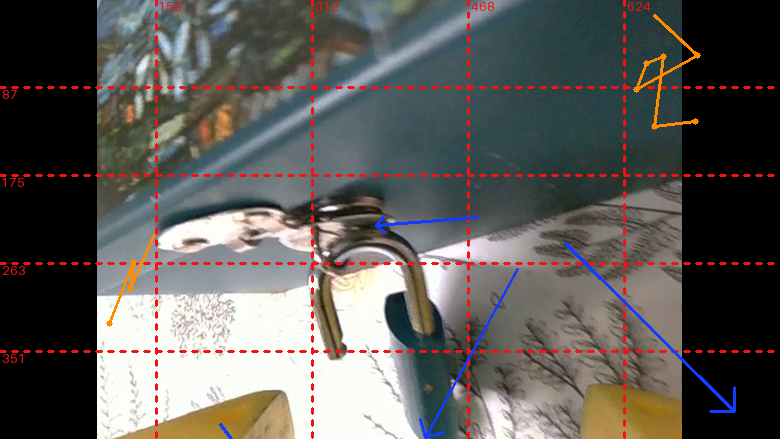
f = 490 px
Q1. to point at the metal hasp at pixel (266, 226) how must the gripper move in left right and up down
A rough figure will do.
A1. Move 2 cm to the left and 4 cm up.

